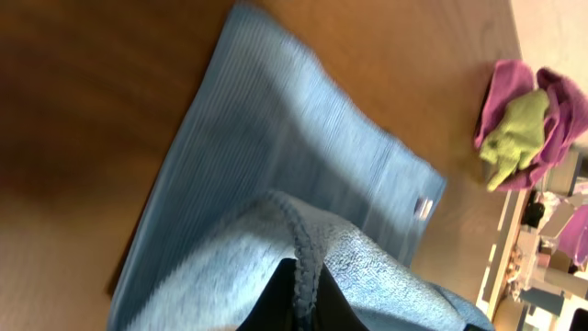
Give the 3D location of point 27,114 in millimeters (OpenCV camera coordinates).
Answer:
(-82, -16, 90)

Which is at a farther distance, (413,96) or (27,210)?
(413,96)

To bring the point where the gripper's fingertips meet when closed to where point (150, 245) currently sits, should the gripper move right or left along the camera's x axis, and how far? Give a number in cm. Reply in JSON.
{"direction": "left", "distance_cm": 6.0}

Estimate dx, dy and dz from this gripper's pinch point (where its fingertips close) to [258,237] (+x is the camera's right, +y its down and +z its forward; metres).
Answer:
(-0.018, 0.001, 0.052)

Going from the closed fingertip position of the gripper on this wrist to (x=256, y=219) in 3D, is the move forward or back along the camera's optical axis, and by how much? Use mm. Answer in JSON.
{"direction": "forward", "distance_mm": 53}

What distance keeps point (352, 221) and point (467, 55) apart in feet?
0.855

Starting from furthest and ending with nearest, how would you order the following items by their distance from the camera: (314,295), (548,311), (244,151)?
1. (548,311)
2. (244,151)
3. (314,295)

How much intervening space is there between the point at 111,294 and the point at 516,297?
1431 mm

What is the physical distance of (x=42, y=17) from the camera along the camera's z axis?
88 mm

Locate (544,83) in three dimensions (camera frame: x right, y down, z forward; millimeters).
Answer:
(374, -125, 445)

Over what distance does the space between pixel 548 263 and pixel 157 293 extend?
6.031 ft

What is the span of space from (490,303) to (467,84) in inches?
36.34

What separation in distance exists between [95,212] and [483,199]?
64.9 cm

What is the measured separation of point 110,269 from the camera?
116 mm

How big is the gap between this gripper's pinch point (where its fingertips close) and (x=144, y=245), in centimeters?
6.7

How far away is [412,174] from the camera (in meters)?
0.299

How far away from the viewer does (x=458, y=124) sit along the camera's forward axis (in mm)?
381

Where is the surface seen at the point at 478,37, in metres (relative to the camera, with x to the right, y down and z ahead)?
(0.225, -0.160, 0.366)

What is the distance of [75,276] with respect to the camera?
0.354 ft

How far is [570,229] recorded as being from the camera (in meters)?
1.286

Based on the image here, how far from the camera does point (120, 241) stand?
0.116 metres

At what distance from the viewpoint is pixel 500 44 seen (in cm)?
44.4

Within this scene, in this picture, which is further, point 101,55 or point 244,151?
point 244,151

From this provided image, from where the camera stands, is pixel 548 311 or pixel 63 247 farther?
pixel 548 311

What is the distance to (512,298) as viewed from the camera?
3.485 feet

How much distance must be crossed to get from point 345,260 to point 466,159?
382 mm

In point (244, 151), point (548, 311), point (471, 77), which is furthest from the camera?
point (548, 311)
